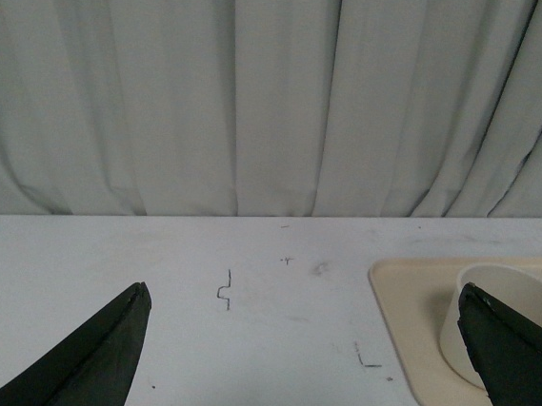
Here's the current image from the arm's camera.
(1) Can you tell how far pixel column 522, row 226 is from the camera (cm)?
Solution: 61 centimetres or so.
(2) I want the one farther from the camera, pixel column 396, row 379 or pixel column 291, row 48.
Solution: I'd go with pixel column 291, row 48.
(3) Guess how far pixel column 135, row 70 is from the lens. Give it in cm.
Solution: Close to 45 centimetres.
